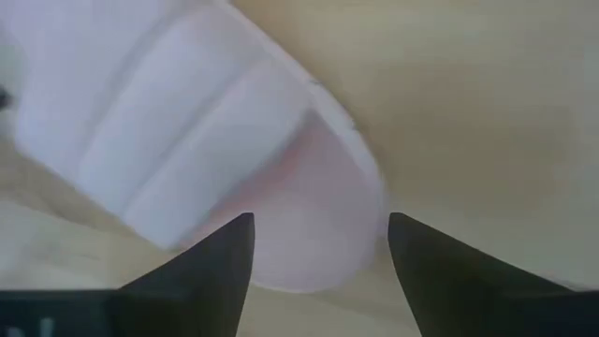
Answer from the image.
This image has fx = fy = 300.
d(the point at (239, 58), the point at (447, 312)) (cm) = 10
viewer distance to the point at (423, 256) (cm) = 8
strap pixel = (178, 122)
